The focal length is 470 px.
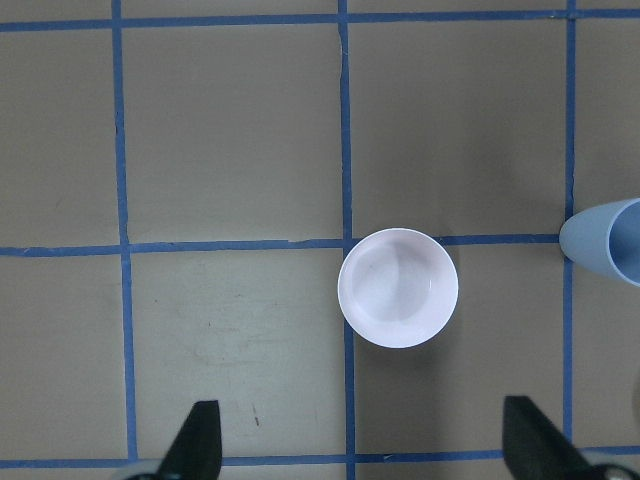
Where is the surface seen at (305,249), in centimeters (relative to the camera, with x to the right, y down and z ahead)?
(-2.4, 1.1, 49.5)

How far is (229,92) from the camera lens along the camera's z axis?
482 mm

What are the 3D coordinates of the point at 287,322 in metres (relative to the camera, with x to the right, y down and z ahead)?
(-0.044, 0.090, 0.500)

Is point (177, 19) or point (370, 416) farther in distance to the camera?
point (370, 416)

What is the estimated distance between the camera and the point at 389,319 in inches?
19.50

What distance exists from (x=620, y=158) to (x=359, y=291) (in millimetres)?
308

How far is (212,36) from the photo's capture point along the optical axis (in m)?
0.476

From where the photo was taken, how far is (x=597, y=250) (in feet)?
1.356

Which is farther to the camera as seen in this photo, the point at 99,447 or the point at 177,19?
the point at 99,447

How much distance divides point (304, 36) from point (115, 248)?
296mm

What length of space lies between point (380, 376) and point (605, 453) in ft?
0.868

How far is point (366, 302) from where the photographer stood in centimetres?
49.6

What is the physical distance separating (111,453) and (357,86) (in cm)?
47.3

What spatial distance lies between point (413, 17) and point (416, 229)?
217mm

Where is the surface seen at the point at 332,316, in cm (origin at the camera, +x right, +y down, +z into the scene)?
(0.5, 8.3, 50.0)

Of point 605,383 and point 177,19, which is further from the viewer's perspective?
point 605,383

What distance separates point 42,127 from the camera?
483 mm

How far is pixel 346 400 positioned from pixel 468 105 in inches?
13.32

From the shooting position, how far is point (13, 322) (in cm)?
49.8

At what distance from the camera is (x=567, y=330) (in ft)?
1.659

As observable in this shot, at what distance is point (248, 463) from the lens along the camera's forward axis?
50.8cm
